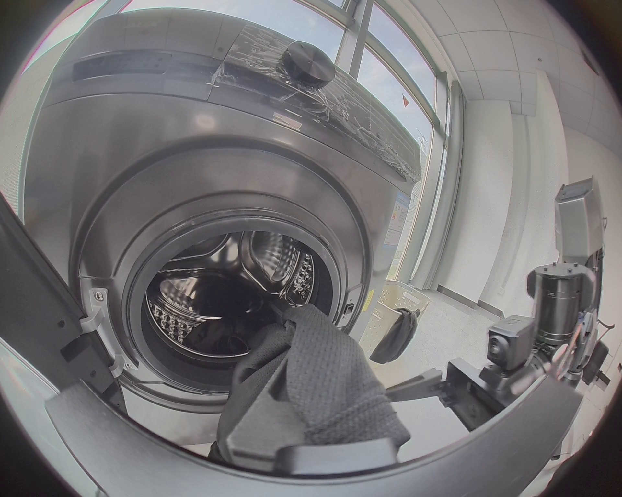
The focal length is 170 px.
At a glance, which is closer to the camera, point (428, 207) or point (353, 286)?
point (353, 286)

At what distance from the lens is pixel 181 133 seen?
0.10 metres

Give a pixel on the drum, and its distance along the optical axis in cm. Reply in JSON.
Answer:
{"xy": [213, 330], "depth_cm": 39.0}

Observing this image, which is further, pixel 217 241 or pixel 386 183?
pixel 217 241

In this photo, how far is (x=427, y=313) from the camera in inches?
51.47

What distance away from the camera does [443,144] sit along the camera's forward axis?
4.788ft

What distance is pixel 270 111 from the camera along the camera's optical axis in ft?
0.43

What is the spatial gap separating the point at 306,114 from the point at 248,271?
1.486 feet

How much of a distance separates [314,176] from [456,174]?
7.586 feet

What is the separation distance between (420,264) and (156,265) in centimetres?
223.3

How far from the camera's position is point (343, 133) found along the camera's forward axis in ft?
0.59

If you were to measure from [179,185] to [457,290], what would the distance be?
102.33 inches

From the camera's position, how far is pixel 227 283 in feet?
1.57

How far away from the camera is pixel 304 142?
0.16 metres

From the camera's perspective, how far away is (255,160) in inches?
5.90

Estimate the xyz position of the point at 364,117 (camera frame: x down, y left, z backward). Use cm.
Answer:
(-17.8, -7.4, -18.8)

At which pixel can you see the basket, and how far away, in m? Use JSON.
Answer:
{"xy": [404, 297], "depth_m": 0.891}

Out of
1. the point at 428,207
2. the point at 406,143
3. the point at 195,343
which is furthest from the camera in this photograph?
the point at 428,207

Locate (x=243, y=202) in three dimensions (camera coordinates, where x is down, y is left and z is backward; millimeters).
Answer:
(-47, 69, -162)
